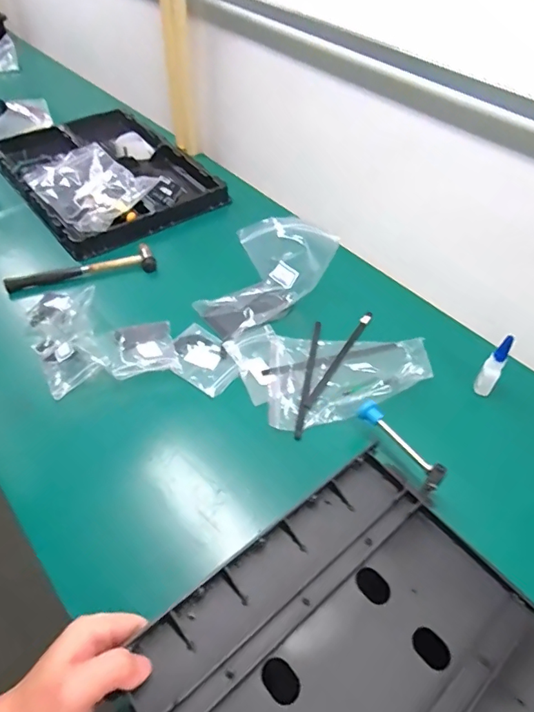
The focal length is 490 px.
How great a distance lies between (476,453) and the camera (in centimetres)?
76.5

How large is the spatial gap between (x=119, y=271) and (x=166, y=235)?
15.8cm

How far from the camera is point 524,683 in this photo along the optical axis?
1.324 ft

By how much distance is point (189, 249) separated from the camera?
3.415ft

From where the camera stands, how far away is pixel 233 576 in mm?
442

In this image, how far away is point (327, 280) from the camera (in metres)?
0.884

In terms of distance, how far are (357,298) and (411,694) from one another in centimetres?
61.7

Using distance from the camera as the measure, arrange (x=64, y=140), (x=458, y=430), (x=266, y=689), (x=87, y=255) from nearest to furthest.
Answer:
(x=266, y=689), (x=458, y=430), (x=87, y=255), (x=64, y=140)

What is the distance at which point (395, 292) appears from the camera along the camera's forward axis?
86.6 centimetres

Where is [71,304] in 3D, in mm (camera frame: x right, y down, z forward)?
(-318, -83, 794)

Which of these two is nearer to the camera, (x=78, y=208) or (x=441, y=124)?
(x=441, y=124)

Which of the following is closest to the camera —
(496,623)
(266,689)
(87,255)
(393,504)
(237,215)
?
(266,689)

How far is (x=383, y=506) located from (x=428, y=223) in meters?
0.491

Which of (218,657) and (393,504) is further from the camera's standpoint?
(393,504)

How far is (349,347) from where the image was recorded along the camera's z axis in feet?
2.528

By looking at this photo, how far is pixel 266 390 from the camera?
0.706m

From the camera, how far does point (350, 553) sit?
1.510 ft

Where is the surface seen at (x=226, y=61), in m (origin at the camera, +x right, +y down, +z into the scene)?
(-0.082, -0.597, 0.989)

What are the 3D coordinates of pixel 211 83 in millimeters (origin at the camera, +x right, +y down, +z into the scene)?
(-120, -584, 1046)

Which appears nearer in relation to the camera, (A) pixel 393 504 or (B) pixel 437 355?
(A) pixel 393 504

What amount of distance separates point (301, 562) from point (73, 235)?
0.711 metres

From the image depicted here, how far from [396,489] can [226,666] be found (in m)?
0.227

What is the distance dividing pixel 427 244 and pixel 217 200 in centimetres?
44.6
